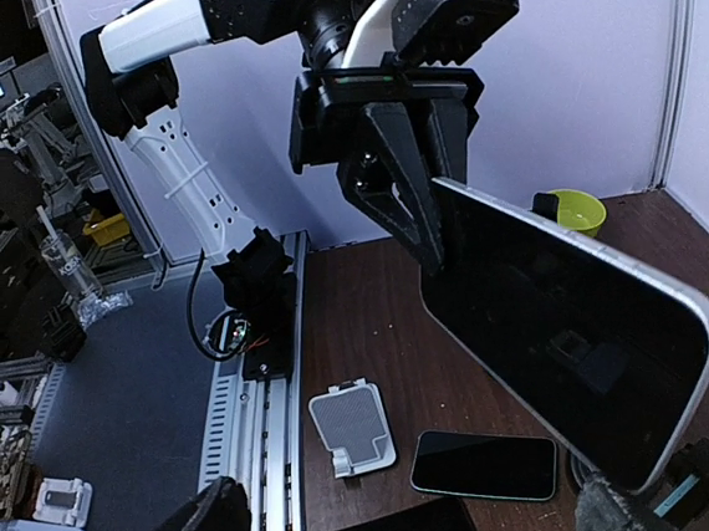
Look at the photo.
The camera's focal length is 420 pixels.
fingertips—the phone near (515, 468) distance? 13.7 in
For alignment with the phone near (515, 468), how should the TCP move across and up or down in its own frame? 4.4 in right / 9.8 in down
